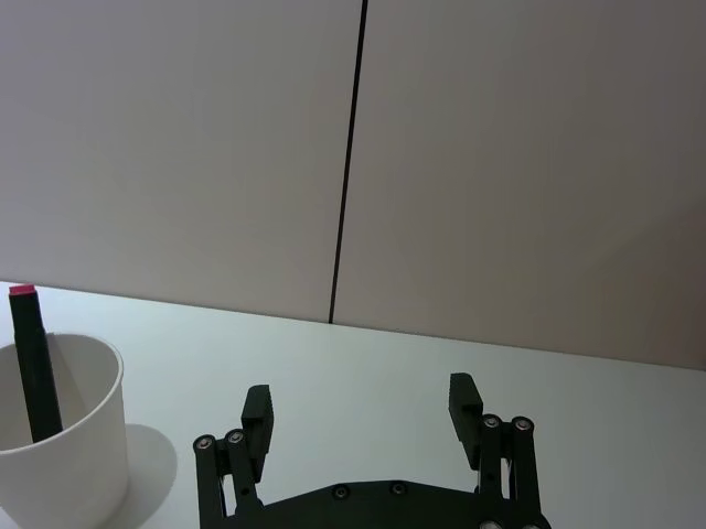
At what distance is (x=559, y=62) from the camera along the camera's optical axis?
32.2 centimetres

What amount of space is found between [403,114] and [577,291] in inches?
9.94

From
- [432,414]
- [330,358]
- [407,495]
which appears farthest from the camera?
[330,358]

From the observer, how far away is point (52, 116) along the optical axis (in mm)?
381

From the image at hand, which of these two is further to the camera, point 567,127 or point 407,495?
point 567,127

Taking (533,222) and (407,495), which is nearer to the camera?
(407,495)

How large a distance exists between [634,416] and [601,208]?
211mm

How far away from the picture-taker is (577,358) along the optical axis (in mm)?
480

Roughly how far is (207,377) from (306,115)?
251 millimetres

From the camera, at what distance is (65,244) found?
1.496 feet

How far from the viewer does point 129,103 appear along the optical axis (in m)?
0.370

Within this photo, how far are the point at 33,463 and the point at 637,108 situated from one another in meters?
0.456

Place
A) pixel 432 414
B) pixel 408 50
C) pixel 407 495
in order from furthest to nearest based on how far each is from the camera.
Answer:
pixel 432 414, pixel 408 50, pixel 407 495

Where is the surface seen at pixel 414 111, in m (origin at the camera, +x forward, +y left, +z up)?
(0.354, -0.052, 0.125)

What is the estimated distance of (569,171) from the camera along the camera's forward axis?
368 mm

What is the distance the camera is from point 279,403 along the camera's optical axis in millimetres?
385

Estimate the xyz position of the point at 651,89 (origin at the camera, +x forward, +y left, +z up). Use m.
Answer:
(0.325, -0.227, 0.133)

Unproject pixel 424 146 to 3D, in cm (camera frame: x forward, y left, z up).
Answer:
(36.9, -6.2, 10.1)

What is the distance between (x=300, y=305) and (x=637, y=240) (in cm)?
33.5

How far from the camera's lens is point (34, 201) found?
16.95 inches

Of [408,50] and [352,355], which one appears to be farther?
[352,355]

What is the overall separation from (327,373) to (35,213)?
338 mm

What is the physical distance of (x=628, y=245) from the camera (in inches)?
15.79
